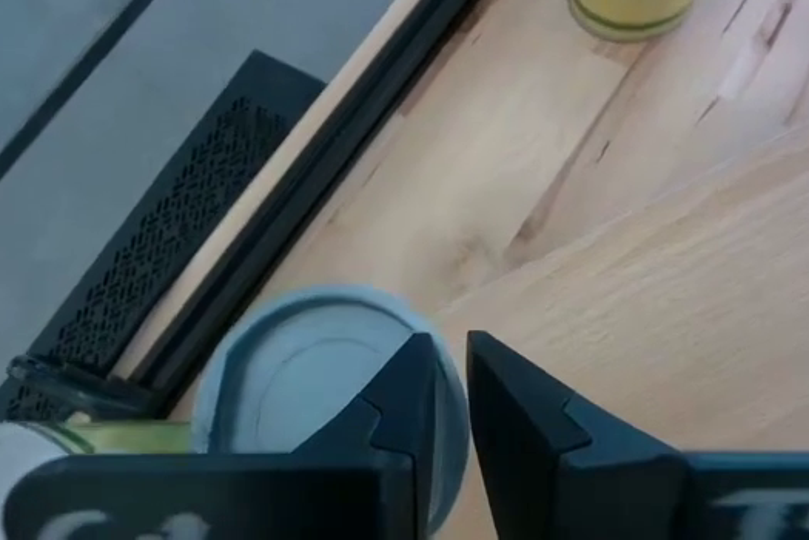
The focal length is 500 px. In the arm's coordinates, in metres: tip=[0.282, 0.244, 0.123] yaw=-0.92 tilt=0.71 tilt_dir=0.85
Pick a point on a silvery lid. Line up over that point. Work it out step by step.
Silvery lid: at (313, 377)
Going straight down, the gripper lands at: (475, 404)
Gap right in the picture ≈ -0.033 m
Gap up in the picture ≈ -0.004 m
Picture right, in the arm's axes = (cos(yaw), sin(yaw)) = (cos(-0.92), sin(-0.92)) = (0.606, -0.796)
Picture up, in the arm's axes = (-sin(yaw), cos(yaw)) = (0.796, 0.606)
Move = gap right * picture right + gap up * picture up = -0.033 * (0.606, -0.796) + (-0.004) * (0.796, 0.606) = (-0.023, 0.024) m
New position = tip + move = (0.282, 0.244) + (-0.023, 0.024) = (0.259, 0.268) m
Distance to move = sqrt((-0.023)^2 + 0.024^2) = 0.033 m
Already lined up (within 0.02 m)? 0.033 >= 0.02, so no
